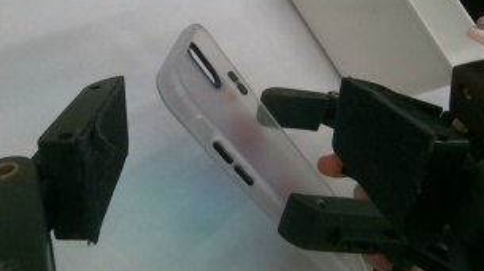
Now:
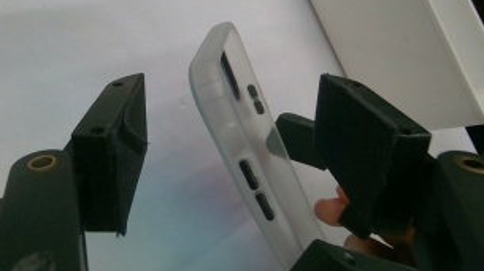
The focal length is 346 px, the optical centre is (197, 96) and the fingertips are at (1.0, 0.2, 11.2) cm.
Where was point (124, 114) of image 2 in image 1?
[97, 119]
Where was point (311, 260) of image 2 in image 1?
[293, 213]
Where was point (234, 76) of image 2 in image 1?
[213, 68]
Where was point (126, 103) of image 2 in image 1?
[99, 107]
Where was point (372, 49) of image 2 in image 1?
[344, 25]
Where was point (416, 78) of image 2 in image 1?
[390, 47]
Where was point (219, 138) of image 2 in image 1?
[192, 129]
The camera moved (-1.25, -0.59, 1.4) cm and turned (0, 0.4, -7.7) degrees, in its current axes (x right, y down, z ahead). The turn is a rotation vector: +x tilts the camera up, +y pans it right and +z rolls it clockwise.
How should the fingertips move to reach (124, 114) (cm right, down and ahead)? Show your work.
Match in image 1: (97, 119)
Lens distortion: small
With the camera's turn undone = (97, 119) rotated by (0, -0.4, 7.7) degrees = (92, 105)
Disparity in x = 92 - 124 = -32 px
Pixels from centre = 92 - 197 = -105 px
Depth = (focal length * move right - pixels from centre * move ahead) / disparity = (346 * (-1.25) - (-105) * 1.4) / (-32) = (-432.5 - (-147)) / (-32) = -285.5 / (-32) = 8.9 cm
Right of the camera = (x - centre x) * depth / focal length = (124 - 197) * 8.9 / 346 = -1.9 cm
Down from the camera = (y - centre y) * depth / focal length = (114 - 96) * 8.9 / 346 = 0.5 cm
From the fingertips = (right, down, depth) - fingertips = (-1.9, 0.5, 8.9) - (1.0, 0.2, 11.2) = (-2.9, 0.3, -2.3) cm
Would closing now pinch that exact spot? maybe
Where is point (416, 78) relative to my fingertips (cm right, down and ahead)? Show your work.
Match in image 1: (390, 47)
Lens distortion: small
With the camera's turn undone = (390, 47) rotated by (0, -0.4, 7.7) degrees = (392, 73)
Disparity in x = 392 - 416 = -24 px
Pixels from centre = 392 - 197 = 195 px
Depth = (focal length * move right - pixels from centre * move ahead) / disparity = (346 * (-1.25) - 195 * 1.4) / (-24) = (-432.5 - 273) / (-24) = -705.5 / (-24) = 29.4 cm
Right of the camera: about 18.9 cm
Down from the camera: about -1.6 cm
From the fingertips = (right, down, depth) - fingertips = (18.9, -1.6, 29.4) - (1.0, 0.2, 11.2) = (17.9, -1.8, 18.2) cm
Would closing now pinch that exact spot? no
